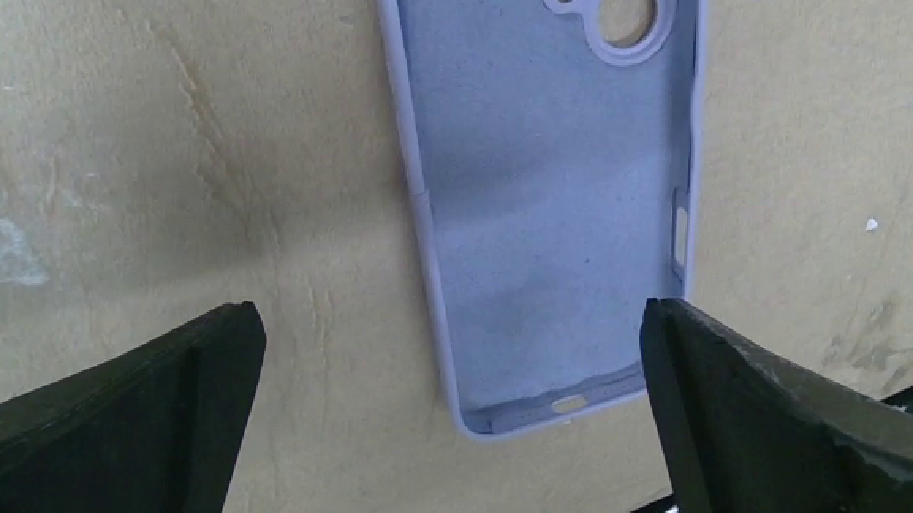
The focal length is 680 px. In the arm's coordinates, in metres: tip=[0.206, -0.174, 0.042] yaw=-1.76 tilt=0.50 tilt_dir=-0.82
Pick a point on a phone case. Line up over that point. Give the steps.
Phone case: pixel (546, 117)
Going straight down, the gripper lands at: (418, 243)
Gap right in the picture: about 0.035 m
Gap up in the picture: about 0.032 m
Picture right, in the arm's axes = (cos(yaw), sin(yaw)) = (cos(-1.76), sin(-1.76)) = (-0.188, -0.982)
Picture up, in the arm's axes = (-sin(yaw), cos(yaw)) = (0.982, -0.188)
Move = gap right * picture right + gap up * picture up = 0.035 * (-0.188, -0.982) + 0.032 * (0.982, -0.188) = (0.025, -0.040) m
New position = tip + move = (0.206, -0.174) + (0.025, -0.040) = (0.231, -0.214) m
Length of the move = sqrt(0.025^2 + (-0.040)^2) = 0.047 m
Lined up to begin with (within 0.02 m)? 0.047 >= 0.02, so no
